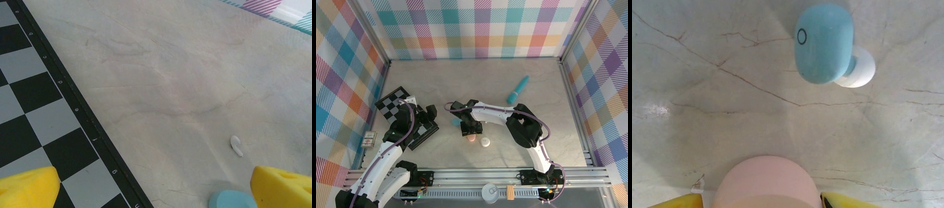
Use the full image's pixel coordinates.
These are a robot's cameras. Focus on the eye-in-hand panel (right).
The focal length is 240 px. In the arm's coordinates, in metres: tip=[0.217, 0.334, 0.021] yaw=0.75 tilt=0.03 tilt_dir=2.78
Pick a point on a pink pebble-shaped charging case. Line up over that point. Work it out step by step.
Pink pebble-shaped charging case: at (765, 205)
Where the gripper would land: (760, 205)
Gap right in the image ≈ 0.003 m
Gap up in the image ≈ 0.009 m
Image right, in the arm's axes = (cos(yaw), sin(yaw)) = (cos(0.75), sin(0.75)) = (0.732, 0.682)
Image up, in the arm's axes = (-sin(yaw), cos(yaw)) = (-0.682, 0.732)
Move = gap right × image right + gap up × image up = 0.003 × (0.732, 0.682) + 0.009 × (-0.682, 0.732) = (-0.004, 0.009) m
Goal = tip + move = (0.217, 0.334) + (-0.004, 0.009) = (0.213, 0.343) m
Distance to move = √((-0.004)² + 0.009²) = 0.010 m
Lined up before moving (within 0.02 m)? 0.010 < 0.02, so yes
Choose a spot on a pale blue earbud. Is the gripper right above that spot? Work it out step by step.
Pale blue earbud: at (827, 43)
Where the gripper would land: (760, 205)
Gap right in the image ≈ 0.018 m
Gap up in the image ≈ 0.061 m
Image right, in the arm's axes = (cos(yaw), sin(yaw)) = (cos(0.75), sin(0.75)) = (0.732, 0.682)
Image up, in the arm's axes = (-sin(yaw), cos(yaw)) = (-0.682, 0.732)
Move = gap right × image right + gap up × image up = 0.018 × (0.732, 0.682) + 0.061 × (-0.682, 0.732) = (-0.028, 0.057) m
Goal = tip + move = (0.217, 0.334) + (-0.028, 0.057) = (0.189, 0.391) m
Distance to move = √((-0.028)² + 0.057²) = 0.064 m
Lined up (within 0.02 m)? 0.064 ≥ 0.02, so no
